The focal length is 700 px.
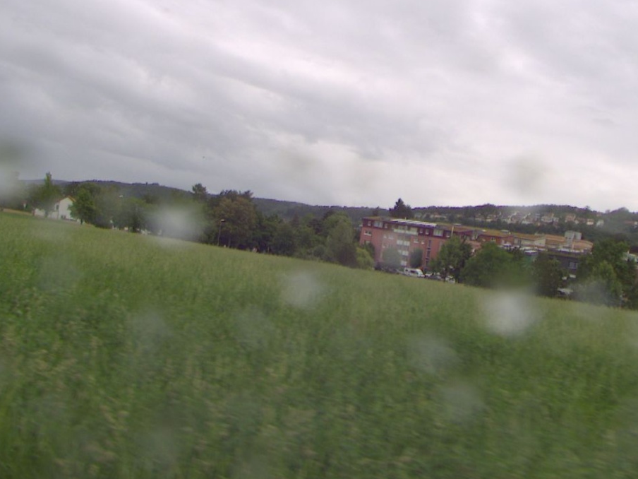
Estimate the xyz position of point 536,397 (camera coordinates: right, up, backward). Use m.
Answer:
(1.91, -1.33, -6.05)

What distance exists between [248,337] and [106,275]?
203 inches

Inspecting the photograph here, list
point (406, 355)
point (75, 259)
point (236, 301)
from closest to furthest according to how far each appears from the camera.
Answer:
point (406, 355) < point (236, 301) < point (75, 259)

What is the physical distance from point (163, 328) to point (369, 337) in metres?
2.67

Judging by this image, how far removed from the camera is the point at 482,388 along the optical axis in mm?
6726

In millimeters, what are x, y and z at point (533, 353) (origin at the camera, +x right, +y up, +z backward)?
(2724, -1390, -8761)

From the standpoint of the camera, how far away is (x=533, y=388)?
6.87 meters

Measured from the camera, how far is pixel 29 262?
428 inches

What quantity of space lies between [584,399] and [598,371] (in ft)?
6.95

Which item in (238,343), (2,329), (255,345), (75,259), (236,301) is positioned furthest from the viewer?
(75,259)

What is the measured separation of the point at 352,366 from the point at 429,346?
198 centimetres

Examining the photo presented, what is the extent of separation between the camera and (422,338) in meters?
8.86

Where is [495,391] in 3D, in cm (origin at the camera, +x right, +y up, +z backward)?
(166, -136, -648)

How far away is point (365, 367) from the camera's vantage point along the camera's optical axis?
678cm

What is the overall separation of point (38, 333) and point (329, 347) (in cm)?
279

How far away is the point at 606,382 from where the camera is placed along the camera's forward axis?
6.76 metres

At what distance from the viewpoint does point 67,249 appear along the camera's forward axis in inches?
544

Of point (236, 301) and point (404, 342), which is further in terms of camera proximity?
point (236, 301)

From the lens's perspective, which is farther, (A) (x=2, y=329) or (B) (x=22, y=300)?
(B) (x=22, y=300)

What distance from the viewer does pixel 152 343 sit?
19.9 feet

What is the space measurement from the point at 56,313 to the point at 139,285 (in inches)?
169

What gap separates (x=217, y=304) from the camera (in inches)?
373
